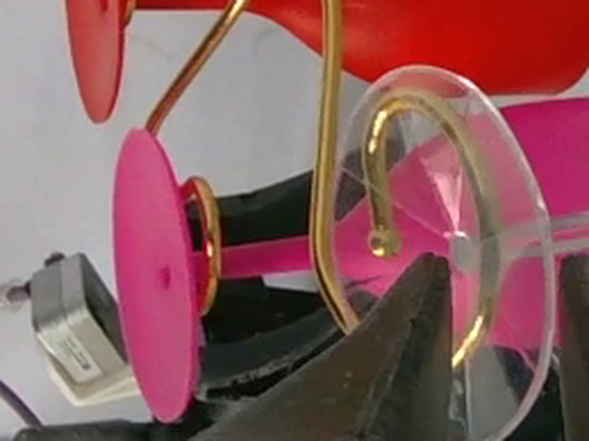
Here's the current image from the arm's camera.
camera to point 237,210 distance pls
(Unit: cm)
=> 51.1 centimetres.
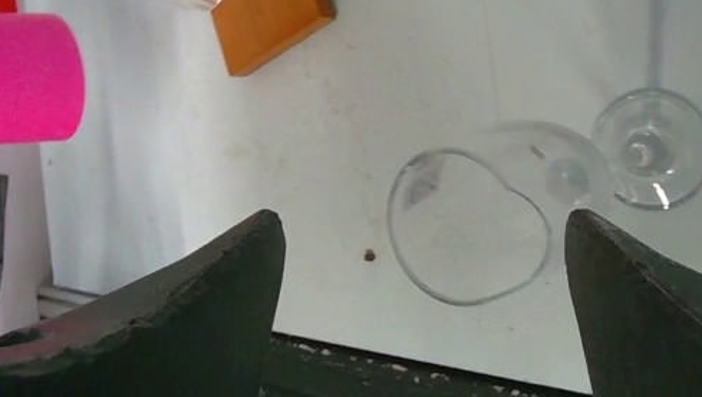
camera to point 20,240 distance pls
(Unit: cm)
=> 88.3 centimetres.
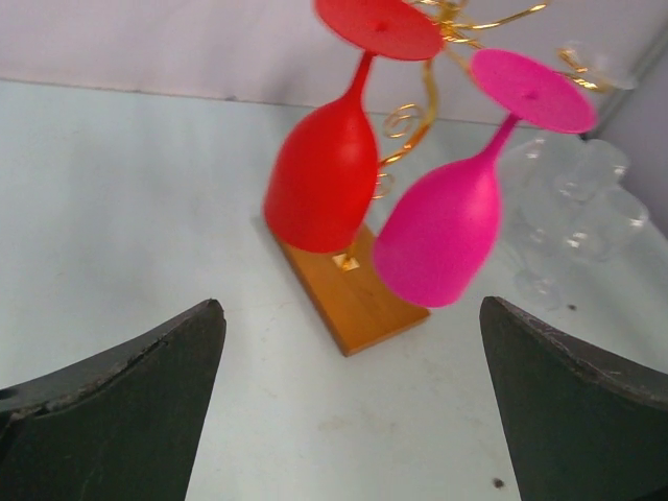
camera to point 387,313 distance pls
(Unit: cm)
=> 51.7 centimetres.
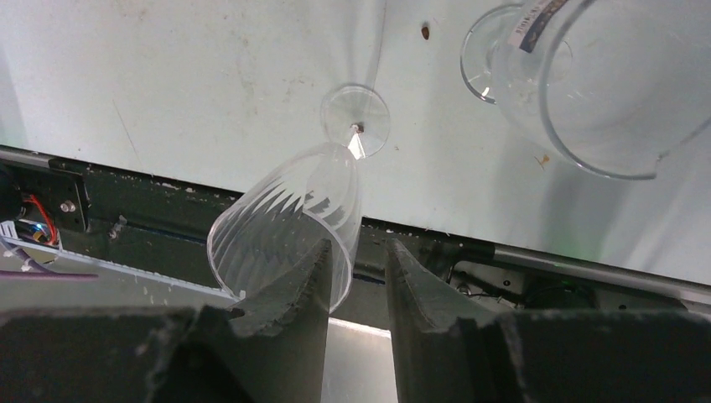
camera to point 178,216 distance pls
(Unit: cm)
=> 38.8 centimetres.
